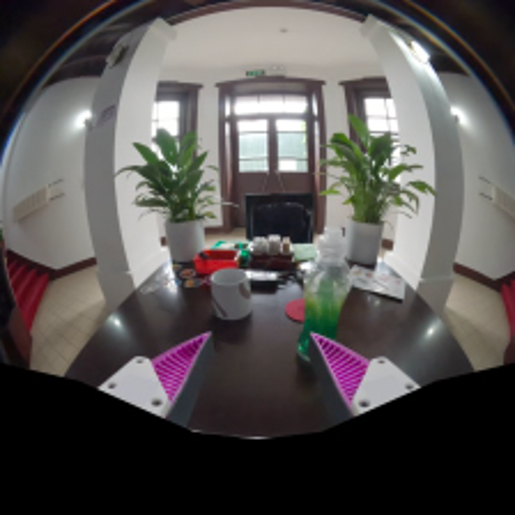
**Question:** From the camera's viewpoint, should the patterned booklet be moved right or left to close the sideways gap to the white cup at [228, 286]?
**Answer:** left

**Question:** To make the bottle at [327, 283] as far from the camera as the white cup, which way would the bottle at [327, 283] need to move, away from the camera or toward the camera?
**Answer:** away from the camera

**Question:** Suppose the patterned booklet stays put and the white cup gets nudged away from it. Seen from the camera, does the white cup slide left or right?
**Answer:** left

